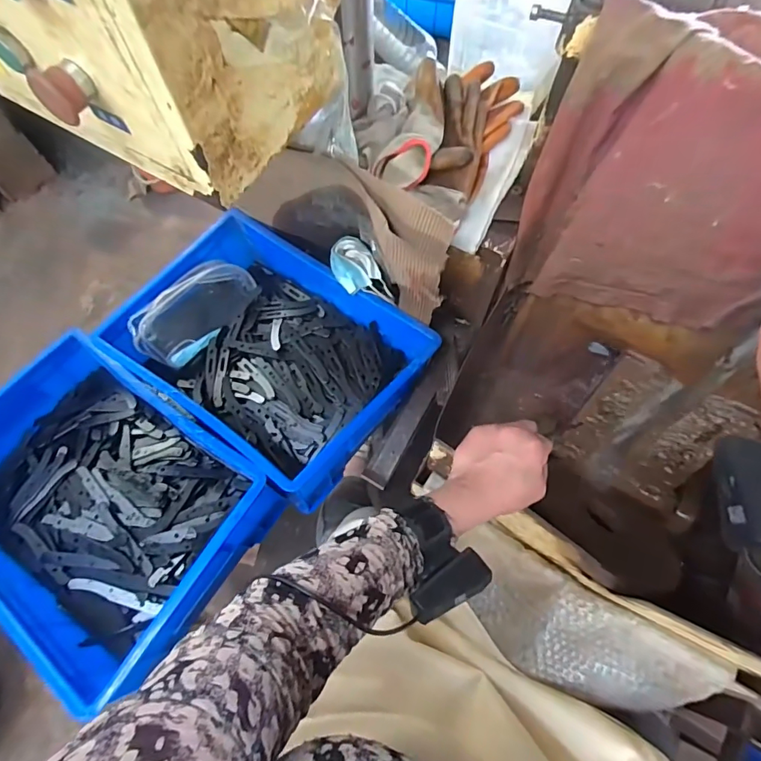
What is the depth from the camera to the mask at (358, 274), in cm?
65.9
